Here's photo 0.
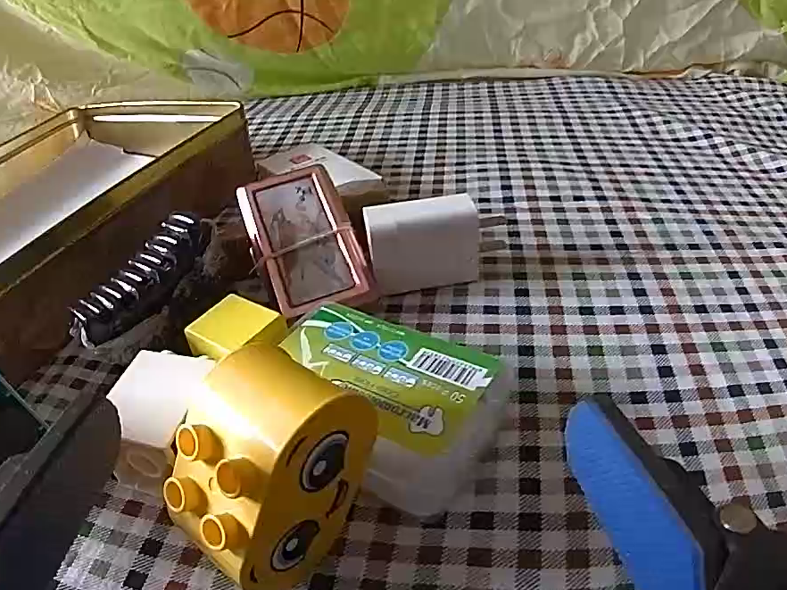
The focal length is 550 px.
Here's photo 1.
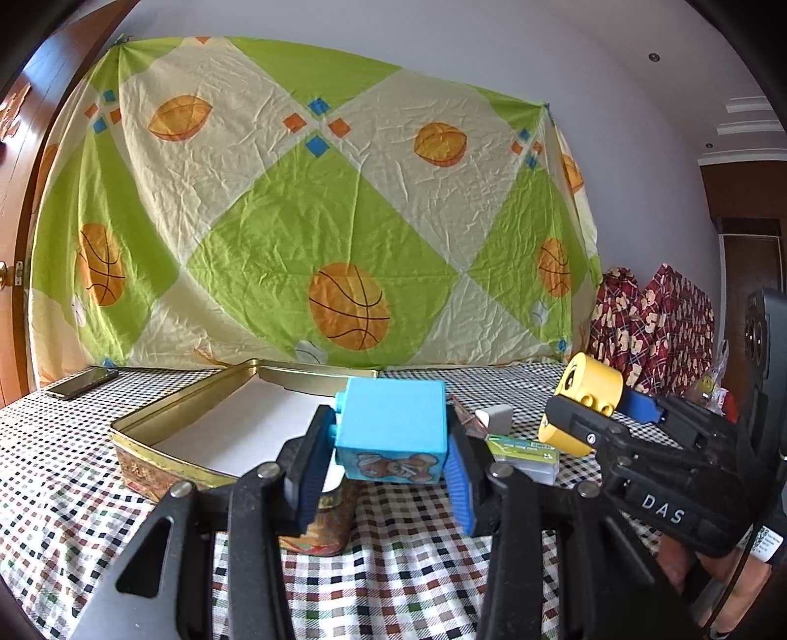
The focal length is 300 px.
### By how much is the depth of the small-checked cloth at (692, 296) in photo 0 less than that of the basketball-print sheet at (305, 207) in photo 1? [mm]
284 millimeters.

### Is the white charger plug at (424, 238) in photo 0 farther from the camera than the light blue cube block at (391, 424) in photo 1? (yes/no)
Yes.

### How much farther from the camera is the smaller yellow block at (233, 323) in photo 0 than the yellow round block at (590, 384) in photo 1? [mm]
48 millimeters.

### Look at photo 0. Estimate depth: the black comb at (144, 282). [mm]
201 millimeters.

